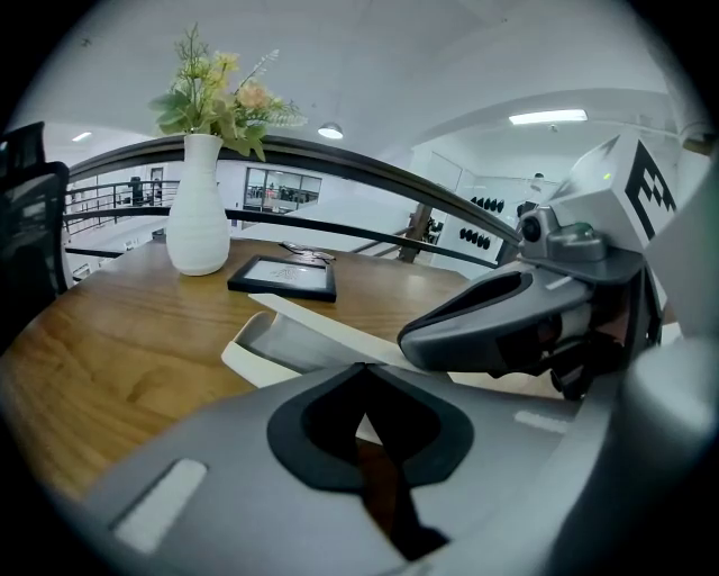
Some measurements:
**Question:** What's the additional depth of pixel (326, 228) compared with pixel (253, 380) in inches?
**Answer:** 16.3

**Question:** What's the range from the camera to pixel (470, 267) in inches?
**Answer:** 117.7

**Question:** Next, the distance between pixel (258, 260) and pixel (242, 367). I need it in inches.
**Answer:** 8.5

